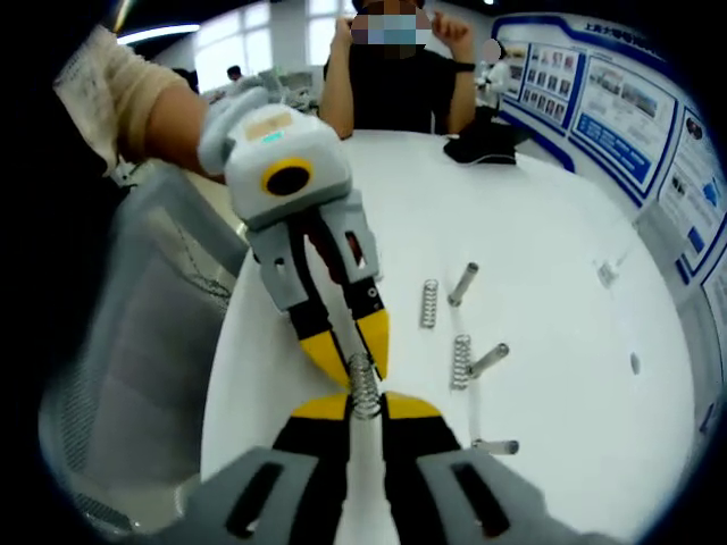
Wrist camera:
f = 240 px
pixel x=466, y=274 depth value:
8.2 in
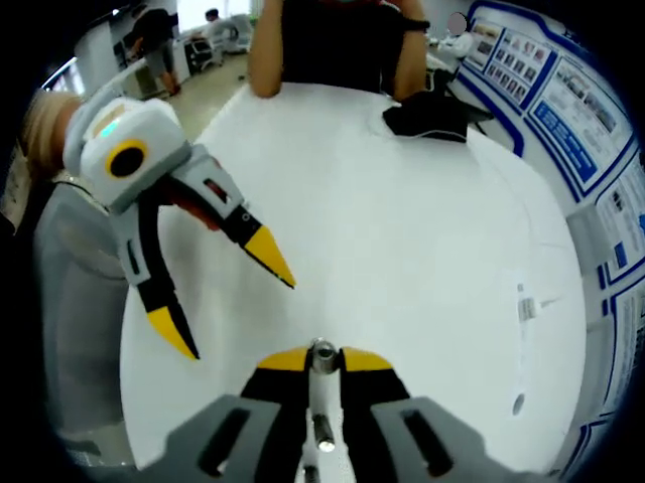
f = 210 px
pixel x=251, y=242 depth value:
5.3 in
